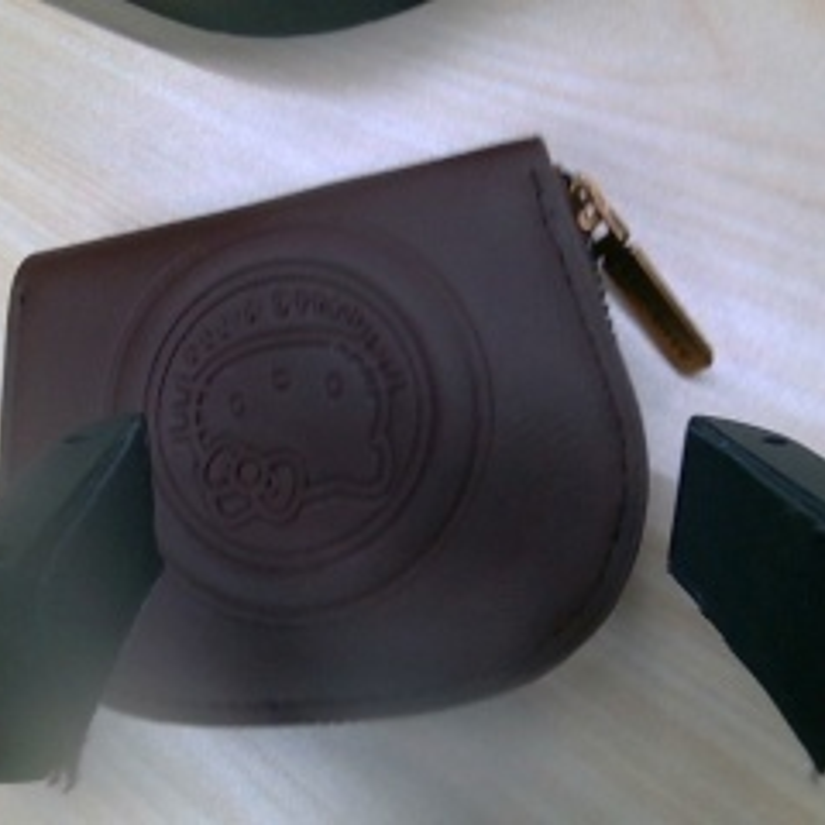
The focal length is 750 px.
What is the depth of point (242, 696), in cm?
11.7
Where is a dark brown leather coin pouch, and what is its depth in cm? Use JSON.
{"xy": [348, 335], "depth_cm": 11.8}
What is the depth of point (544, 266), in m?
0.112
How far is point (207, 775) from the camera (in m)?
0.147
